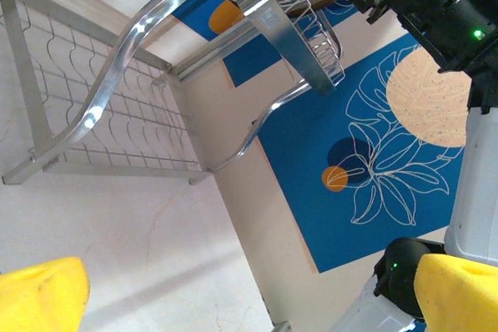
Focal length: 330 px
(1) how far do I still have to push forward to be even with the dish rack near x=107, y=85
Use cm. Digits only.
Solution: 25.8
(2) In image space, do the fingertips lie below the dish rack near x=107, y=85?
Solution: yes
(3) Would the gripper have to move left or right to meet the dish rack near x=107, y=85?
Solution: left
